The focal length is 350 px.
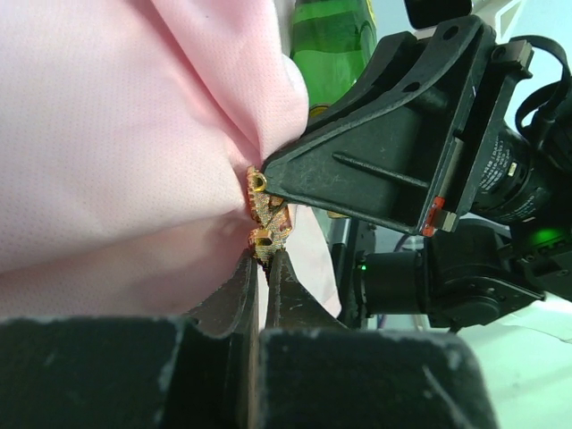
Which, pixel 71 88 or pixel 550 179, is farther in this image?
pixel 550 179

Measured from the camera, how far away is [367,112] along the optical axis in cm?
15.0

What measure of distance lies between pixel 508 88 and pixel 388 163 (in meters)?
0.066

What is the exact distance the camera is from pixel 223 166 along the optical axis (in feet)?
0.435

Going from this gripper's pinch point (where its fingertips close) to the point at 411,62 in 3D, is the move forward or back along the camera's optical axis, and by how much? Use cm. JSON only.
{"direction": "forward", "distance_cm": 3.6}

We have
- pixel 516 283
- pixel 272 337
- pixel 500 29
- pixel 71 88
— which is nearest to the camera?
pixel 272 337

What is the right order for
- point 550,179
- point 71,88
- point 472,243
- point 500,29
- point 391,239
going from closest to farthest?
point 71,88 < point 500,29 < point 550,179 < point 472,243 < point 391,239

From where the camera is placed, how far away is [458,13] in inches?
7.67

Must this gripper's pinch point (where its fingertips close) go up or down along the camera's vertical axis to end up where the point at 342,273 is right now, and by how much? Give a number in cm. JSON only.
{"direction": "down", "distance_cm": 3.8}

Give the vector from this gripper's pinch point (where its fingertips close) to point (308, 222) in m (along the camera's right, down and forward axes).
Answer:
(0.026, -0.013, 0.138)

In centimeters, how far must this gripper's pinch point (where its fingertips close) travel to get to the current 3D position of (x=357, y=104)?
8.7

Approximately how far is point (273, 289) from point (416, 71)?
0.123 metres

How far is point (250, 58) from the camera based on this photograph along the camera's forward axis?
124 millimetres

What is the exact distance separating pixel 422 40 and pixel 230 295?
17.3cm

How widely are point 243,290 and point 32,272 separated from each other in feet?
0.192

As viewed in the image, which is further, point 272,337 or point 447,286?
point 447,286

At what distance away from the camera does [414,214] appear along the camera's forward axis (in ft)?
0.541

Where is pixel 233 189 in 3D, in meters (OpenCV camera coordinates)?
(-0.019, -0.011, 0.133)

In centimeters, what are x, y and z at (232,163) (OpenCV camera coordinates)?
(-2.1, -2.2, 14.1)

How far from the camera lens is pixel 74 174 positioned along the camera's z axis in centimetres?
10.5

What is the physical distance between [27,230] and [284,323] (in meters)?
0.073

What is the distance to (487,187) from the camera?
197 mm

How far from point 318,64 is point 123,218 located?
0.723ft

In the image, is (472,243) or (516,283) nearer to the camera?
(516,283)

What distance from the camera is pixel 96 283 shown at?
0.367 ft

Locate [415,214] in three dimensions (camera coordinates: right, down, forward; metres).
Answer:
(0.061, -0.001, 0.164)

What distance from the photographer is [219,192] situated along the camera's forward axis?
12.9 cm
